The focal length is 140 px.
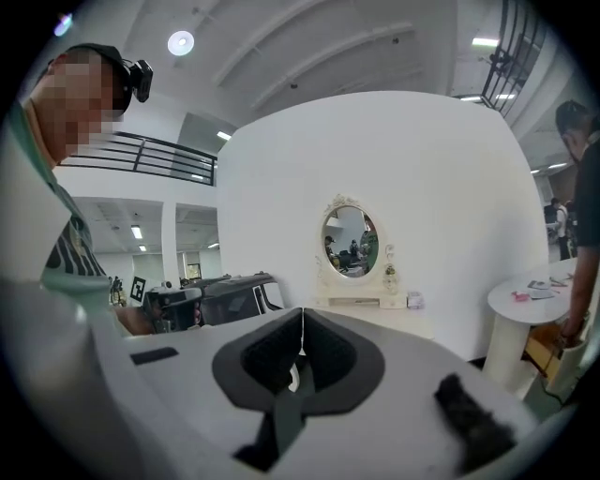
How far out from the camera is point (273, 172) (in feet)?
5.192

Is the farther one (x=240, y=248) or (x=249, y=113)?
(x=249, y=113)

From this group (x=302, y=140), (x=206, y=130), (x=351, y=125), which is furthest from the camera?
(x=206, y=130)

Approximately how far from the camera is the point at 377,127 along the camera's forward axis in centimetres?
90.9

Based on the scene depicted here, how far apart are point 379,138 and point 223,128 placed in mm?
4446

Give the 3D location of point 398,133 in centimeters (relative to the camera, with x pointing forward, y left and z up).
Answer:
(81.9, -74.6, 83.0)

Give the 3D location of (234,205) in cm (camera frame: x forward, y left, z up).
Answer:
(209.7, 108.4, 54.9)

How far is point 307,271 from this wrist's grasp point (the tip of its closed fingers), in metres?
1.237

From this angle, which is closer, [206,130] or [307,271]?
[307,271]

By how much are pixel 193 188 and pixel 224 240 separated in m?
1.194

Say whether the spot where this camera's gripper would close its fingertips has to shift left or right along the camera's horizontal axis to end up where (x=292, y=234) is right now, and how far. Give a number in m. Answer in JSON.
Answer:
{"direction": "left", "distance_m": 0.102}

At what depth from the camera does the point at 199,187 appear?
7.551 ft

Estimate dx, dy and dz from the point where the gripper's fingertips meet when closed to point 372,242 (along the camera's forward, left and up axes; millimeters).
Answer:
(883, -525, 37)

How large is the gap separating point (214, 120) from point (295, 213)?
4.341m

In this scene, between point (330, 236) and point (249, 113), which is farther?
point (249, 113)

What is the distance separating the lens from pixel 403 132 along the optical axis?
79.8 centimetres

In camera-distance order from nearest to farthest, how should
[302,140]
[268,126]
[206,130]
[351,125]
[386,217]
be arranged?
[386,217] → [351,125] → [302,140] → [268,126] → [206,130]

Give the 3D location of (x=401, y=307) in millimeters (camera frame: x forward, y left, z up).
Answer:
(738, -622, -422)

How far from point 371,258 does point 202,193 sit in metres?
3.005

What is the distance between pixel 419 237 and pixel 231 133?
16.424 feet

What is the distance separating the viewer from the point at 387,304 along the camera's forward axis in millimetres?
784

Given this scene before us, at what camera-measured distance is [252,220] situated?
181.3 cm

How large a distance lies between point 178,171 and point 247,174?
172.4 centimetres

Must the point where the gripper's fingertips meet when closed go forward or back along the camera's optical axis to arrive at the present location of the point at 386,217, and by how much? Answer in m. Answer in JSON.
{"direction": "forward", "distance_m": 0.803}

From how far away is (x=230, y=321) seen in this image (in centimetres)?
85.8

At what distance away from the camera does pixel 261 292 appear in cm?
111.7

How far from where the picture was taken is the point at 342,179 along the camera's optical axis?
3.588 feet
